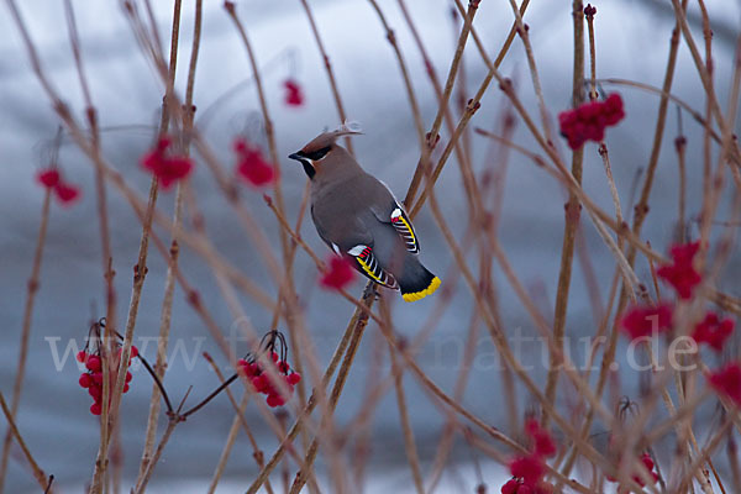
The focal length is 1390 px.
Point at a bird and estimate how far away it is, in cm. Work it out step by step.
Position in the image: (363, 217)
Edge pixels: (309, 142), (420, 299)
Span in pixels = √((420 − 309)² + (299 − 142)²) = 192 px
Real span ≈ 17.8 cm
Distance from the camera = focal length × real span ÷ span in pixels = 1390 × 17.8 ÷ 192 = 128.9 cm
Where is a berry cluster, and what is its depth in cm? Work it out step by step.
Position in the image: (96, 376)
Edge pixels: (90, 411), (119, 348)
Span in pixels = √((119 − 90)² + (411 − 348)²) = 69 px
Real span ≈ 5.5 cm
Distance from the camera = focal length × real span ÷ span in pixels = 1390 × 5.5 ÷ 69 = 110.8 cm
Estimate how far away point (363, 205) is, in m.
1.302
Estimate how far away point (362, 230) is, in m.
1.286
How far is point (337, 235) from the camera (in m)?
1.296
